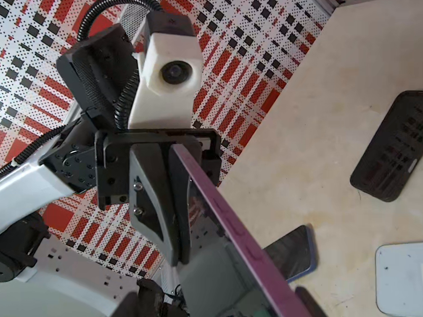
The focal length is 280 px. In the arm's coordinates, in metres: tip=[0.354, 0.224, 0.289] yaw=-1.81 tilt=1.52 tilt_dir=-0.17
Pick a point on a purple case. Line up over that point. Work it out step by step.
Purple case: pixel (268, 267)
Spot straight below the gripper: (222, 315)
Gap right in the picture ≈ 0.028 m
Gap up in the picture ≈ 0.000 m
Picture right, in the arm's axes = (cos(yaw), sin(yaw)) = (cos(-1.81), sin(-1.81)) = (-0.237, -0.972)
Picture up, in the arm's axes = (-sin(yaw), cos(yaw)) = (0.972, -0.237)
Move = gap right × picture right + gap up × picture up = 0.028 × (-0.237, -0.972) + 0.000 × (0.972, -0.237) = (-0.007, -0.027) m
New position = tip + move = (0.354, 0.224) + (-0.007, -0.027) = (0.347, 0.197) m
Length of the move = √((-0.007)² + (-0.027)²) = 0.028 m
Lined up to begin with (within 0.02 m)? 0.028 ≥ 0.02, so no
